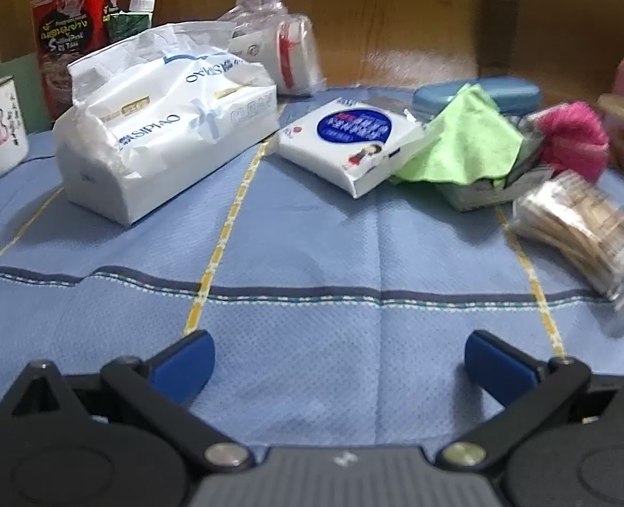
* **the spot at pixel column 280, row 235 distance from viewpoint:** 20.7 centimetres
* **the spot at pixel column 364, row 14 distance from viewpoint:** 43.0 centimetres
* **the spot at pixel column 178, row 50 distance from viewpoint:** 24.3 centimetres
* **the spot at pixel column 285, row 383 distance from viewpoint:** 13.9 centimetres
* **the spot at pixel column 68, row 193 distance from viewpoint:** 23.7 centimetres
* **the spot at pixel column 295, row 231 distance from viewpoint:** 20.9 centimetres
